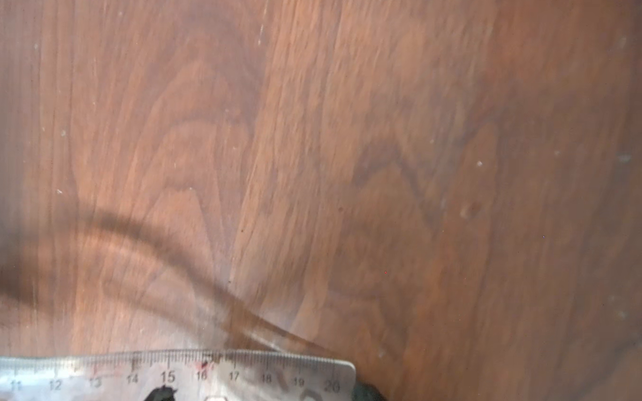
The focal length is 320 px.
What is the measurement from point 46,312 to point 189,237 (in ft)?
0.259

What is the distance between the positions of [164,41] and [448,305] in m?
0.117

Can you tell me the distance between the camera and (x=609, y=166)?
8.6 centimetres

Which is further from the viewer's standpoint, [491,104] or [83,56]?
[83,56]

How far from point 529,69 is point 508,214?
0.106 feet

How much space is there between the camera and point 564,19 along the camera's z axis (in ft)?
0.287

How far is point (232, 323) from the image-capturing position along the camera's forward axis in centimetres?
10.2

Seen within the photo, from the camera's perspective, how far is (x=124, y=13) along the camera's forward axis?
0.107 meters

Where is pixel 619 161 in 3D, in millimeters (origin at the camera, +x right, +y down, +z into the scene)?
(66, -8, 86)

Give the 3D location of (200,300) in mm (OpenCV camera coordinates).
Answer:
(-42, 32, 104)

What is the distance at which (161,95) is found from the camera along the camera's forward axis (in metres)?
0.105

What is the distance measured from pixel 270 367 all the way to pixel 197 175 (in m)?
0.064

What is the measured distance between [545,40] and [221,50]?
86 mm

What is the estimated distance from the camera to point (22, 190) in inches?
4.60

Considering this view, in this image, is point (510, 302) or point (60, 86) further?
point (60, 86)

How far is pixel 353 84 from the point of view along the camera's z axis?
0.095 metres

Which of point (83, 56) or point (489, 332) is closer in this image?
point (489, 332)

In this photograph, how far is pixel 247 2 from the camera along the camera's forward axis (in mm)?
100

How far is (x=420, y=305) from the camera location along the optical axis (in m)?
0.093

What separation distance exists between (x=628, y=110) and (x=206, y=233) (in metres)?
0.112

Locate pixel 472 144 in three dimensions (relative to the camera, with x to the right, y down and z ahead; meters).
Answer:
(0.037, -0.013, 0.090)
